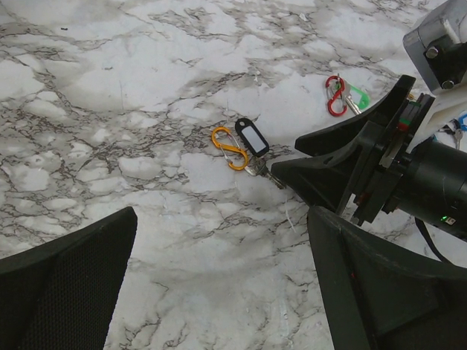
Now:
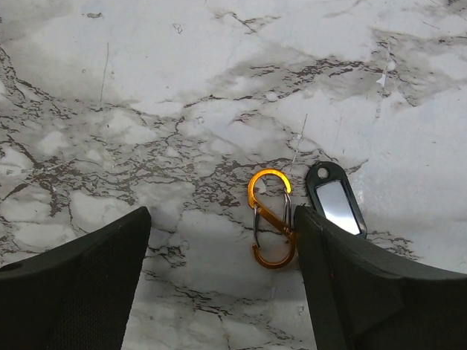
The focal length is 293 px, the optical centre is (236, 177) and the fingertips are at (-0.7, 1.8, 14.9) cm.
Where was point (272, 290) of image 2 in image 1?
[235, 183]
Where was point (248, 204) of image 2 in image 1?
[214, 144]
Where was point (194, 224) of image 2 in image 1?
[188, 160]
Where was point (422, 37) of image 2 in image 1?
[267, 59]
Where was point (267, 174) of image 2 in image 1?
[218, 129]
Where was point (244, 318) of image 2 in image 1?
[225, 200]
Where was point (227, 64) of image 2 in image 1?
[183, 82]
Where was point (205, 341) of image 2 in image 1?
[210, 217]
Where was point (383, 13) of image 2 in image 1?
[247, 50]
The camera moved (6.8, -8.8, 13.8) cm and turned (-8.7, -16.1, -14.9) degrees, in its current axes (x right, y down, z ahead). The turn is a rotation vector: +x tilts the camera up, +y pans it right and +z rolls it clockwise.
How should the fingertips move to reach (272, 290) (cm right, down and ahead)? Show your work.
In image 1: (235, 183)
Lens distortion: small
With the camera's turn undone = (235, 183) rotated by (8.7, 16.1, 14.9) degrees = (323, 148)
Disparity in y = 148 - 290 = -142 px
Pixels from centre = 148 - 177 = -29 px
Depth = (focal length * move down - pixels from centre * move ahead) / disparity = (293 * (-8.8) - (-29) * 13.8) / (-142) = (-2578.4 - (-400.2)) / (-142) = -2178.2 / (-142) = 15.3 cm
Right of the camera = (x - centre x) * depth / focal length = (272 - 236) * 15.3 / 293 = 1.9 cm
Down from the camera = (y - centre y) * depth / focal length = (290 - 177) * 15.3 / 293 = 5.9 cm
From the fingertips = (right, down, depth) - fingertips = (1.9, 5.9, 15.3) - (-0.7, 1.8, 14.9) = (2.6, 4.1, 0.4) cm
Is that point where the fingertips would close? no
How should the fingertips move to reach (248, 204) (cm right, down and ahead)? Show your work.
In image 1: (214, 144)
Lens distortion: small
With the camera's turn undone = (214, 144) rotated by (8.7, 16.1, 14.9) degrees = (313, 103)
Disparity in y = 103 - 204 = -101 px
Pixels from centre = 103 - 177 = -74 px
Depth = (focal length * move down - pixels from centre * move ahead) / disparity = (293 * (-8.8) - (-74) * 13.8) / (-101) = (-2578.4 - (-1021.2)) / (-101) = -1557.2 / (-101) = 15.4 cm
Right of the camera = (x - centre x) * depth / focal length = (248 - 236) * 15.4 / 293 = 0.6 cm
Down from the camera = (y - centre y) * depth / focal length = (204 - 177) * 15.4 / 293 = 1.4 cm
From the fingertips = (right, down, depth) - fingertips = (0.6, 1.4, 15.4) - (-0.7, 1.8, 14.9) = (1.3, -0.4, 0.5) cm
Is that point where the fingertips would close? maybe
